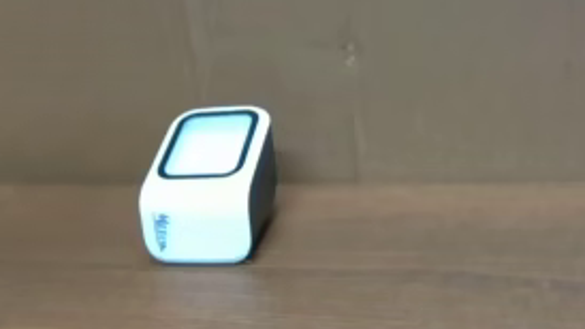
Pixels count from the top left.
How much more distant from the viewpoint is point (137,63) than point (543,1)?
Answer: 13.1 centimetres
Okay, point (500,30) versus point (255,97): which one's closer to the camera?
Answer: Point (500,30)
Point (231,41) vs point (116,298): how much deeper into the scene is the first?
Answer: 14.2 centimetres
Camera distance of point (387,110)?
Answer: 62.6 centimetres
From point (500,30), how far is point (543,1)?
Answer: 3.8 centimetres
